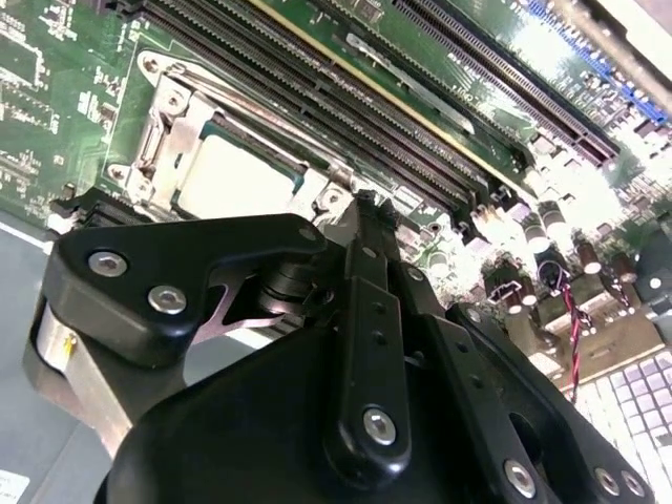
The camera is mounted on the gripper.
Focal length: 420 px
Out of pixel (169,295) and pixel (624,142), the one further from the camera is pixel (624,142).
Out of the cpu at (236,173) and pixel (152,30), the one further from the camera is the cpu at (236,173).
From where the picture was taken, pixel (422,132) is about 14.6 centimeters away.
